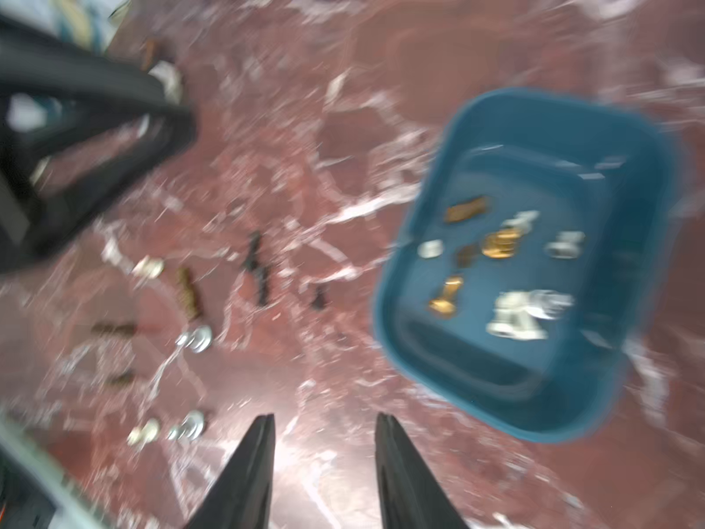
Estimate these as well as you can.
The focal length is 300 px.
Please say whether the pale glare at [304, 454] lies to the right of the robot's hand. (yes/no)
Answer: no
How far away does the pale glare at [304, 454] sit from the point where this was shot?
Answer: around 29.5 cm
Robot, how far up or down in your own frame do you need to shift to line up with the pale glare at [304, 454]?
Answer: 20.5 cm down
